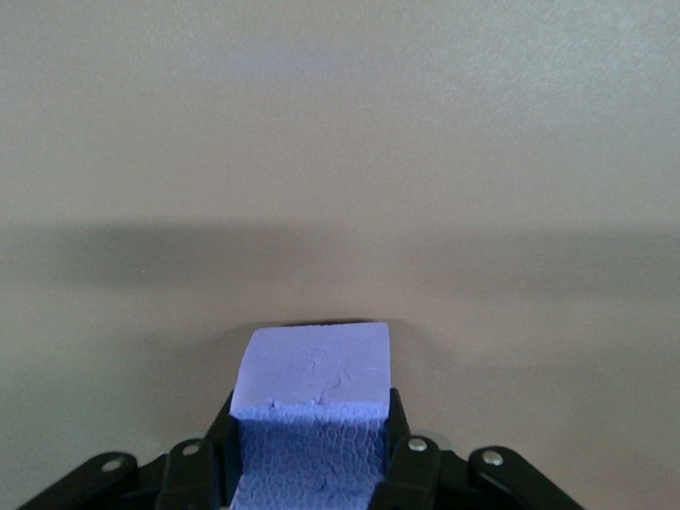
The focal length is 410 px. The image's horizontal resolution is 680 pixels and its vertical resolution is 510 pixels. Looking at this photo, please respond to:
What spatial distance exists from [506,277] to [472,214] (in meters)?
0.032

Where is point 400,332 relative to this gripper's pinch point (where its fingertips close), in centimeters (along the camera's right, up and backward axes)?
(3.6, 2.6, -2.0)

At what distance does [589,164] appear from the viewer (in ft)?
0.531

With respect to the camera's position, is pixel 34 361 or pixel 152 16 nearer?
pixel 152 16

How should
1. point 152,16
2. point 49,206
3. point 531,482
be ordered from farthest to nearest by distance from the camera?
point 49,206 → point 152,16 → point 531,482

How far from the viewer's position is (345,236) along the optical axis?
174 millimetres

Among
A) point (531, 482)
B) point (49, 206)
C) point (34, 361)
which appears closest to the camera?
point (531, 482)

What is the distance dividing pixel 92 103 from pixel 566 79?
0.187 meters

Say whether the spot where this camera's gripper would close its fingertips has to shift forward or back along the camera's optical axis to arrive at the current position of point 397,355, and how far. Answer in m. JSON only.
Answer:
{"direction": "forward", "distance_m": 0.024}

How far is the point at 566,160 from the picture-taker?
0.531ft

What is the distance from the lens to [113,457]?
0.107 m

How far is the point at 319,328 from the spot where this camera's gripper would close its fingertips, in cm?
3.1

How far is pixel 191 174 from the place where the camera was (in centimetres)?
17.1

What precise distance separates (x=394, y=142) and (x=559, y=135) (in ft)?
0.211

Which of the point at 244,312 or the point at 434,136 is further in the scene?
the point at 244,312

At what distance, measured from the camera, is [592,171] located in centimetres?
16.3

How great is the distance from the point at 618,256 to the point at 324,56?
0.145 metres

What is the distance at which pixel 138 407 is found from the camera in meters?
0.203

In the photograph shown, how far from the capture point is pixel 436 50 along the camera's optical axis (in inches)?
6.07

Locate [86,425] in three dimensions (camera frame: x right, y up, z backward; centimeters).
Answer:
(-13.1, -8.6, -20.8)

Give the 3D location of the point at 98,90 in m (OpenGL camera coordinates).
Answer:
(-0.098, 0.067, -0.164)

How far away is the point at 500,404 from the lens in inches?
7.54

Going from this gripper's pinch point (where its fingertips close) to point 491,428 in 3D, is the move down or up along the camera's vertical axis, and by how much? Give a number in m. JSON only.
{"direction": "down", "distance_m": 0.022}

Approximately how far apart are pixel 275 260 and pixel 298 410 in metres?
0.070

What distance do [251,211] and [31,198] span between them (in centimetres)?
9.8

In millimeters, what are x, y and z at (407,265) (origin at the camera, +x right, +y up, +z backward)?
(28, -4, -176)

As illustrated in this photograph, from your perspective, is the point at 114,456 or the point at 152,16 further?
the point at 152,16
